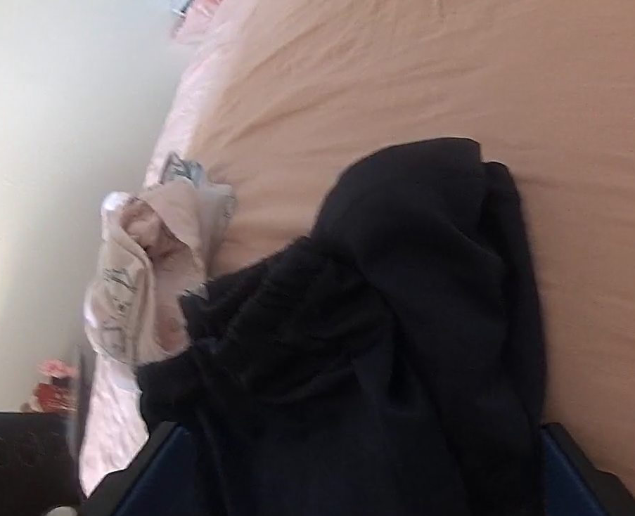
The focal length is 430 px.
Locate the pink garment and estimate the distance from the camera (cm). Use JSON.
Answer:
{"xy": [145, 278], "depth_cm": 30.6}

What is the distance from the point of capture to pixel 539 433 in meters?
0.10

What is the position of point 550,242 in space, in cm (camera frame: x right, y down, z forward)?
(7.7, -0.7, 12.9)

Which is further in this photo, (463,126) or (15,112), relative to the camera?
(15,112)

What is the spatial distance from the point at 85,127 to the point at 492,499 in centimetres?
197.4

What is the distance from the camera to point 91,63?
1.61 meters

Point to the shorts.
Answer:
(384, 413)

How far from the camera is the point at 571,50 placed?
0.453 ft

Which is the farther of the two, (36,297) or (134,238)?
(36,297)

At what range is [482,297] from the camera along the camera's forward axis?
125 millimetres

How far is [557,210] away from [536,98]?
0.05 meters

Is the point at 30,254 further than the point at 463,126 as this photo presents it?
Yes

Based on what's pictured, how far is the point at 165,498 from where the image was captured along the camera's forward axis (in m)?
0.09

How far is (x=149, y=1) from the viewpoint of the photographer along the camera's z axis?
5.628 ft

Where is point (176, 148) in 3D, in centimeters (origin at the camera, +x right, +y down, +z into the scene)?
(-23.8, -18.6, 68.7)

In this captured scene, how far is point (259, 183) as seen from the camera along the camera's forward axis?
0.35 meters

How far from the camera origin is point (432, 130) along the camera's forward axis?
194 millimetres

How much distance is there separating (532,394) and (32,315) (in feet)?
6.27
